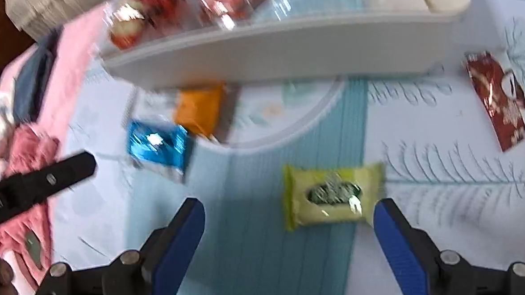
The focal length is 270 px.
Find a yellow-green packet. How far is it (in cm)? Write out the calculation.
Location: (316, 197)
Edges: (332, 169), (333, 222)
Size in pixels = sqrt((333 - 332)^2 + (222 - 169)^2) = 53 px
True size: about 3.6 cm
Distance = focal length * true size / size in pixels = 270 * 3.6 / 53 = 18.3 cm
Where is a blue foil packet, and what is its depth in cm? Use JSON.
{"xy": [157, 146], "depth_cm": 23.7}
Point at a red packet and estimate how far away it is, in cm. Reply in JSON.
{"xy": [514, 120], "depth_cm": 15.9}
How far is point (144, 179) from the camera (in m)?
0.251
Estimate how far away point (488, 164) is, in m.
0.165
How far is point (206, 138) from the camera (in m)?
0.241
